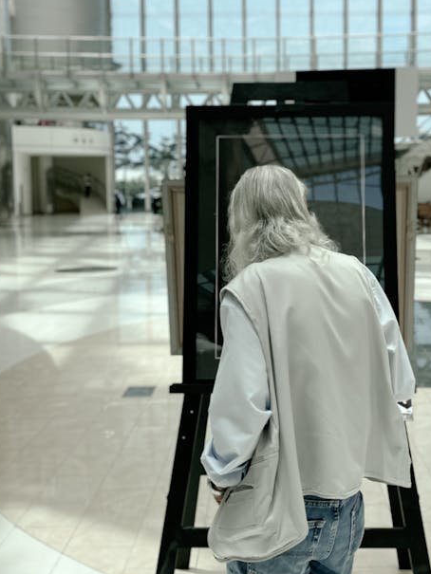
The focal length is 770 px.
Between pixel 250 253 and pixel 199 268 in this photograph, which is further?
pixel 199 268

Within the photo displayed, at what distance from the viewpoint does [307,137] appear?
2.59 metres

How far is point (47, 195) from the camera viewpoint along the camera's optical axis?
4078 centimetres

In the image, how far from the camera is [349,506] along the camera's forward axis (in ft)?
6.66

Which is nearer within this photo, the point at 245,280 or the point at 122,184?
the point at 245,280

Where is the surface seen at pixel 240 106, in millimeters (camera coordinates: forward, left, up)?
(2577, -85, 610)

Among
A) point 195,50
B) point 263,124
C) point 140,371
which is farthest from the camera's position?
point 195,50

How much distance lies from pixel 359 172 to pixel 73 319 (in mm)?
8030

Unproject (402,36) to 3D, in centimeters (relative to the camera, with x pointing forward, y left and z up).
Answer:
(2343, -586, 784)

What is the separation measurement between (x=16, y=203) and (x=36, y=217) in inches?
45.6

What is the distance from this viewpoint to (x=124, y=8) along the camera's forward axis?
36.6 metres

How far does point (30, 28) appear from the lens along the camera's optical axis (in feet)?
95.5

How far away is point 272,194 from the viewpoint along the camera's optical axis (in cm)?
195

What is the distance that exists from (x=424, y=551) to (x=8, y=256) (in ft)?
54.7

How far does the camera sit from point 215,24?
3594 cm

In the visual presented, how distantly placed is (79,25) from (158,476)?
28652 millimetres

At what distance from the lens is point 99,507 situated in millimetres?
4388

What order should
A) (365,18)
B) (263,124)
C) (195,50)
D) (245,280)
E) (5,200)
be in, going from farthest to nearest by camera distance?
(365,18) > (5,200) > (195,50) > (263,124) > (245,280)

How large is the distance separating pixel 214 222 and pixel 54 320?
783 cm

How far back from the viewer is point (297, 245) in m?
1.90

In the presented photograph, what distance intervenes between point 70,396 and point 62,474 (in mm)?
1817

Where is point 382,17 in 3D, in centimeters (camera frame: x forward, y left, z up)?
(3401, -756, 1225)

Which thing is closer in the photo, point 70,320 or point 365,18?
point 70,320
